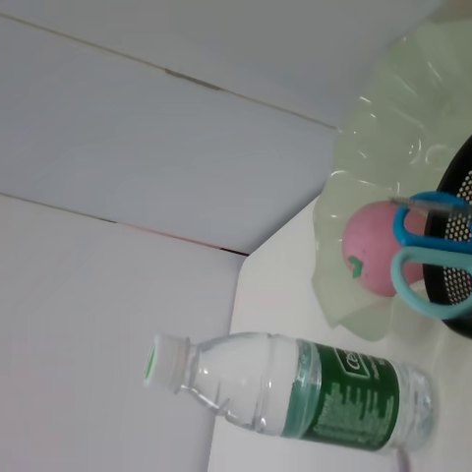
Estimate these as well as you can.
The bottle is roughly 5.6 centimetres across.
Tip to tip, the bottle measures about 17.7 centimetres.
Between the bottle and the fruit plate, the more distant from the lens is the fruit plate.
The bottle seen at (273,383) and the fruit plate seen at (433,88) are 23.3 centimetres apart.
